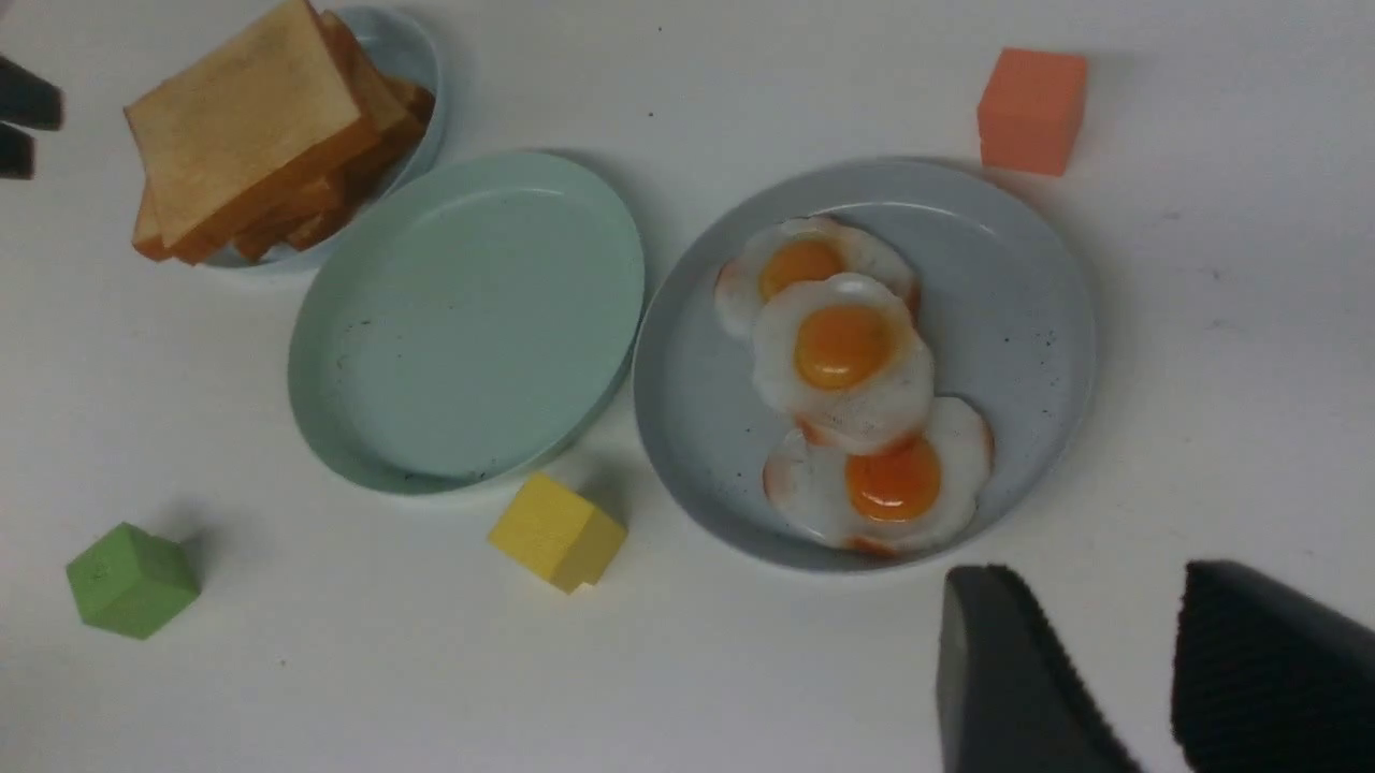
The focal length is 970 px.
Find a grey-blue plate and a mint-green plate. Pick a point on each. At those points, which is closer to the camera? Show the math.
Grey-blue plate: pixel (1004, 320), depth ≈ 39.8 cm
Mint-green plate: pixel (469, 318), depth ≈ 48.5 cm
Comparison: 39.8 < 48.5
Closer to the camera: grey-blue plate
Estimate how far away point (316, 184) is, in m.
0.502
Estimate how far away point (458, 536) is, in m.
0.437
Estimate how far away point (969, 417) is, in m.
0.378
